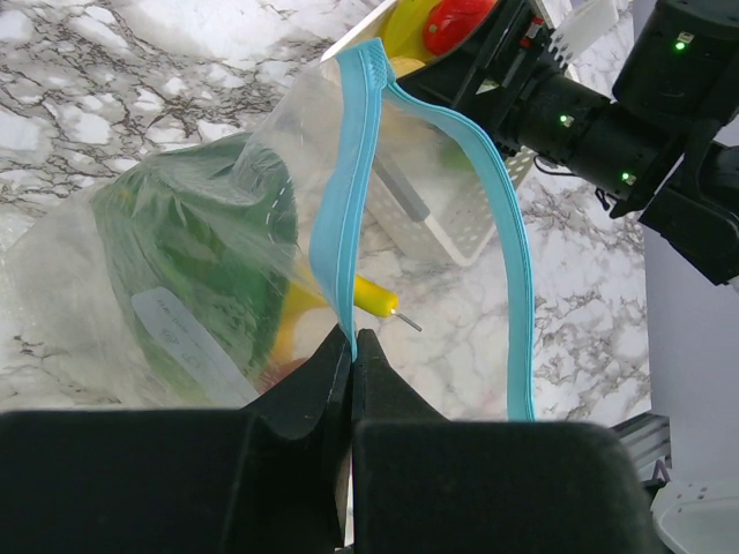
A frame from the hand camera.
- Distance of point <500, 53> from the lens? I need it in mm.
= 309
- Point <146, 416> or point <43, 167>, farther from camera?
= point <43, 167>
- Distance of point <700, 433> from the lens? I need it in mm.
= 755
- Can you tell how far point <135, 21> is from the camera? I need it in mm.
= 324
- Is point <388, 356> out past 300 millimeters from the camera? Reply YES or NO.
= YES
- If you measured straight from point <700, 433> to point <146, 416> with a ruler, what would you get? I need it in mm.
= 951
